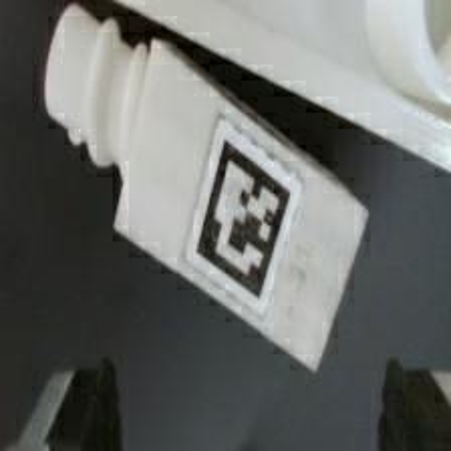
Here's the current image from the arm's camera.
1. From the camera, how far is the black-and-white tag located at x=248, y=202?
Depth: 0.09m.
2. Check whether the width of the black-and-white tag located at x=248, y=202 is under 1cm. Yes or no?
no
